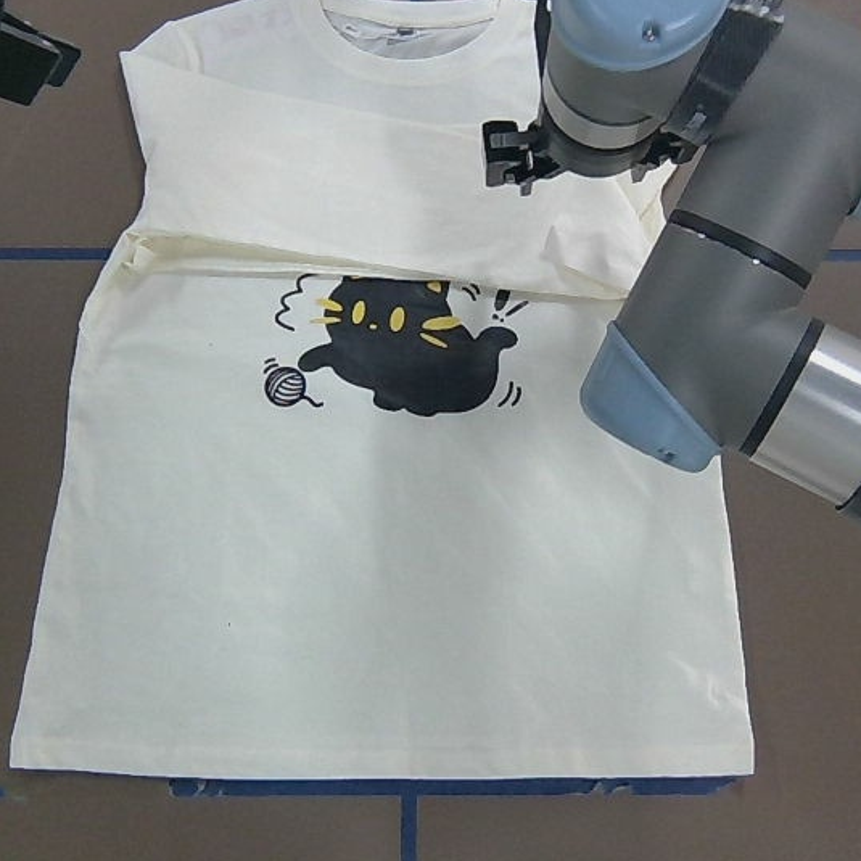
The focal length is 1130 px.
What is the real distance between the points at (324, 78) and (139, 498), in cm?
38.6
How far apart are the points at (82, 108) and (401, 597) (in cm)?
49.1
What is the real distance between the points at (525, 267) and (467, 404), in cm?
12.0
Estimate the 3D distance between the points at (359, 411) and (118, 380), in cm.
18.5
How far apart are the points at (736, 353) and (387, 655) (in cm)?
37.4
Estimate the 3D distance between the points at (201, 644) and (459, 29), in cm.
55.5
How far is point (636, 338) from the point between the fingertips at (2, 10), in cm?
34.4
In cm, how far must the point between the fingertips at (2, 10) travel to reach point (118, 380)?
35.9
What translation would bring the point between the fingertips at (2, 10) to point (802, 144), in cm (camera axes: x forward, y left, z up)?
-3.4, -37.6, -7.2
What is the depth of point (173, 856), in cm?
73.9
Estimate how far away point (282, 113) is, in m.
0.94
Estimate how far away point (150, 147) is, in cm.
90.7
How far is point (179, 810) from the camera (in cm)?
75.2
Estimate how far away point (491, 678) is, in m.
0.78
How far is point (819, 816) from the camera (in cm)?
75.4
